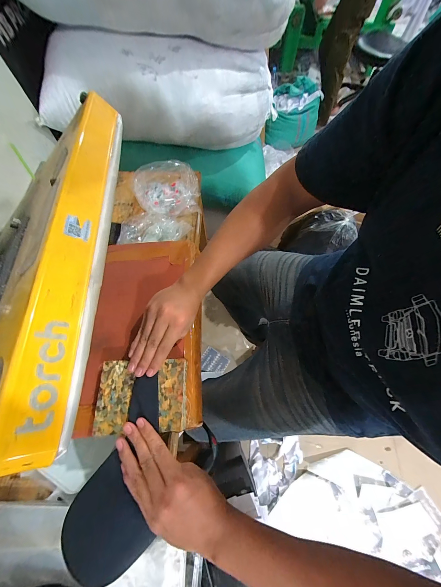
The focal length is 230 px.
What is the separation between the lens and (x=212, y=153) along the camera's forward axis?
1.023 metres

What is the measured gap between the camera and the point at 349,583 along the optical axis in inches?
9.80

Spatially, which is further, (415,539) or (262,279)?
(415,539)

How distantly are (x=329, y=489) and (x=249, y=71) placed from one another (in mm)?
1710

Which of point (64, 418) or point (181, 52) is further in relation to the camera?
point (181, 52)

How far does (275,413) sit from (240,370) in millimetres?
126

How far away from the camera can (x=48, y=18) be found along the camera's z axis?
763 mm

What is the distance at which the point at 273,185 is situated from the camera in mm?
384

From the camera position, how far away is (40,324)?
154mm

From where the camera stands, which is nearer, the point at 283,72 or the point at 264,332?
the point at 264,332

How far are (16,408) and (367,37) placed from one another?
9.463 feet

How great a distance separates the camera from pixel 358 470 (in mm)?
1020

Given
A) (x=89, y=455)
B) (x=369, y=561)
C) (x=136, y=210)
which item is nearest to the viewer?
(x=369, y=561)

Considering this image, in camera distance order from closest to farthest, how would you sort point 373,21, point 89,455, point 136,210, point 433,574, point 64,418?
1. point 64,418
2. point 89,455
3. point 136,210
4. point 433,574
5. point 373,21

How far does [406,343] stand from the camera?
0.248 m

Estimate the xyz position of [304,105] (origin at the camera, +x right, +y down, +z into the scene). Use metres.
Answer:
(0.611, -1.371, 1.646)

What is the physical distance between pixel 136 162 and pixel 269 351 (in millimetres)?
1040

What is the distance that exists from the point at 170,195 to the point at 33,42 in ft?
2.300

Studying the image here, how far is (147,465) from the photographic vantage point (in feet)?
0.996

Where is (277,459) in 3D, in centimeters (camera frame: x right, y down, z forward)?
(25.9, 75.3, 102.5)

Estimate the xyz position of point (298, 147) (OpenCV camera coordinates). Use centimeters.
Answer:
(66.6, -124.9, 193.8)

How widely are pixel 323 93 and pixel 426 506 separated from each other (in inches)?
95.19

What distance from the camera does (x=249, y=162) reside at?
1131 millimetres
